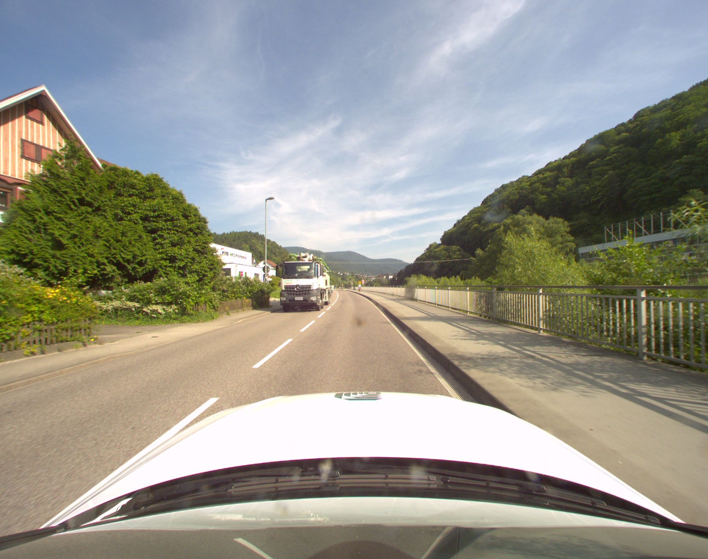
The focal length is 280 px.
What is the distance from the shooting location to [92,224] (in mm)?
13463

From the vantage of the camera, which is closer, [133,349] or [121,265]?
[133,349]

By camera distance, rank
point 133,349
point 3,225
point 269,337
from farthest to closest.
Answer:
point 3,225 > point 269,337 > point 133,349

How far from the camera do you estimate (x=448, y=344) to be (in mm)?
6126

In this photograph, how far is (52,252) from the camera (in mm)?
11831

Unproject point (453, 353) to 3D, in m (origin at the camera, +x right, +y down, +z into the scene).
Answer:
(1.90, 1.40, 5.38)

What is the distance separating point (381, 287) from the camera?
43924mm

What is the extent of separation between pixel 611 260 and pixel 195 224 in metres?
19.9

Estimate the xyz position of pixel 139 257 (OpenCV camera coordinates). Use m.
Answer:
(-10.82, -1.07, 14.30)

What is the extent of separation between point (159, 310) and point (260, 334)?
20.7ft

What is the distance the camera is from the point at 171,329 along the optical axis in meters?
10.2

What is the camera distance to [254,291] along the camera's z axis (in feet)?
64.9

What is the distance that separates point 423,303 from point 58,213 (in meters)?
19.4

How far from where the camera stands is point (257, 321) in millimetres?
13305

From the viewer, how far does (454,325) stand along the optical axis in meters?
9.02

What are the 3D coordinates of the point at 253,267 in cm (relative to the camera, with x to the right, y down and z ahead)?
(-1510, -178, 4269)

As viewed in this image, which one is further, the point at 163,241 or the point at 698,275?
the point at 163,241

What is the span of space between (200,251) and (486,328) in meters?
17.1

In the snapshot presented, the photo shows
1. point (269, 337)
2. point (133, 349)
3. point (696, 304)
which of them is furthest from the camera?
point (269, 337)

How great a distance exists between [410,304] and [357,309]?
3556mm

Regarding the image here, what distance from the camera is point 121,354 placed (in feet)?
21.4

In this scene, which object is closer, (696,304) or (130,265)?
(696,304)

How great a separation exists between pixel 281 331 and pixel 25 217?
1307 centimetres
